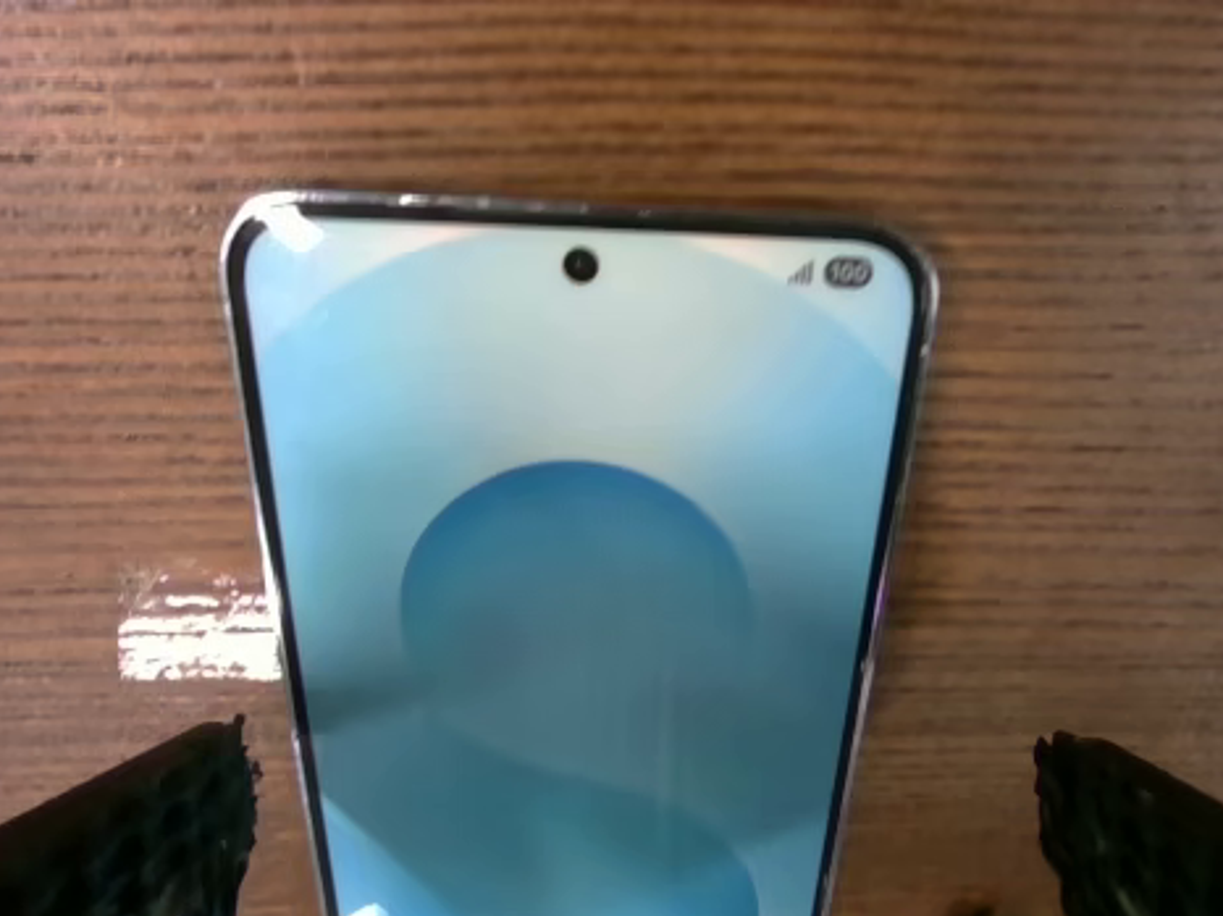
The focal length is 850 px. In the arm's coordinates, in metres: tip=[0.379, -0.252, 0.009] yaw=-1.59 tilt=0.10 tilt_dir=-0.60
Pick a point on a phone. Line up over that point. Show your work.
Phone: pixel (578, 395)
Spot straight below the gripper: (653, 713)
Gap right in the image ≈ -0.008 m
Gap up in the image ≈ 0.041 m
Image right, in the arm's axes = (cos(yaw), sin(yaw)) = (cos(-1.59), sin(-1.59)) = (-0.019, -1.000)
Image up, in the arm's axes = (-sin(yaw), cos(yaw)) = (1.000, -0.019)
Move = gap right * image right + gap up * image up = -0.008 * (-0.019, -1.000) + 0.041 * (1.000, -0.019) = (0.041, 0.007) m
Goal = tip + move = (0.379, -0.252) + (0.041, 0.007) = (0.420, -0.245) m
Distance to move = sqrt(0.041^2 + 0.007^2) = 0.042 m
Lined up to begin with (within 0.02 m)? 0.042 >= 0.02, so no
